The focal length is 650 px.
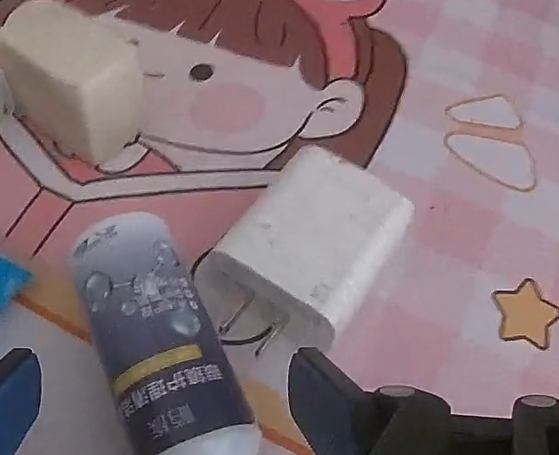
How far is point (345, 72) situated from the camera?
0.263m

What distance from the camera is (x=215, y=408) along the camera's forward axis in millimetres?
152

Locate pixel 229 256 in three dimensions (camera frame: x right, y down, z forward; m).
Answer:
(-0.014, 0.008, 0.183)

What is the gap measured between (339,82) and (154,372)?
0.498 feet

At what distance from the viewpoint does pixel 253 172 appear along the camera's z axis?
0.231 metres

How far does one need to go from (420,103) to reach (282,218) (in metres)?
0.100

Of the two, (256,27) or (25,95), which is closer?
(25,95)

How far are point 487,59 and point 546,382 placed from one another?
0.148 metres

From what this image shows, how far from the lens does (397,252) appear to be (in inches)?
8.51

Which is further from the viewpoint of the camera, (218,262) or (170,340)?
(218,262)

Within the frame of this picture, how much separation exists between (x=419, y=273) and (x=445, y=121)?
0.072 metres

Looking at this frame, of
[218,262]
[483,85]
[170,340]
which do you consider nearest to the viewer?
[170,340]

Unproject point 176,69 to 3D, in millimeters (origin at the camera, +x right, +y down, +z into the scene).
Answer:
(-41, -65, 259)

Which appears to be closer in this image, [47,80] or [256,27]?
[47,80]

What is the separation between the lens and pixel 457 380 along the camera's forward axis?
19.2 centimetres

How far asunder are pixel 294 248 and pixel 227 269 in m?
0.021

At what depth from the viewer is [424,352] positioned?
0.644ft

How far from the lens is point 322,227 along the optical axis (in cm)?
18.8

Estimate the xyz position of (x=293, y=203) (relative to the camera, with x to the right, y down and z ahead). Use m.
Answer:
(0.004, -0.007, 0.192)

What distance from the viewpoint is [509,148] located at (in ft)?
0.806

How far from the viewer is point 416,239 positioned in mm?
219

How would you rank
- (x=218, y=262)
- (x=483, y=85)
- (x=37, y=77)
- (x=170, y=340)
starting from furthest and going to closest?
(x=483, y=85), (x=37, y=77), (x=218, y=262), (x=170, y=340)

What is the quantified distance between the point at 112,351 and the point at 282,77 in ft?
0.465
